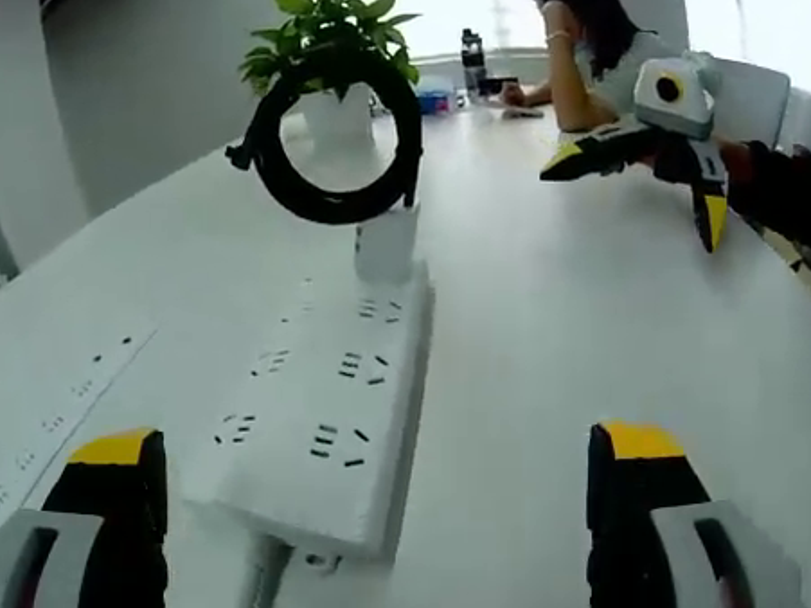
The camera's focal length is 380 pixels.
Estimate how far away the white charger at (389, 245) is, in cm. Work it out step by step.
True size ≈ 3.5 cm
Endpoints: (355, 242), (412, 248)
Size in the image = sqrt((412 - 355)^2 + (248 - 242)^2) = 57 px
Depth = focal length * true size / size in the image = 380 * 3.5 / 57 = 23.3 cm
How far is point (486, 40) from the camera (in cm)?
177.7
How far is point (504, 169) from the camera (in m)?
0.478
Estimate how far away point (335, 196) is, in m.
0.216
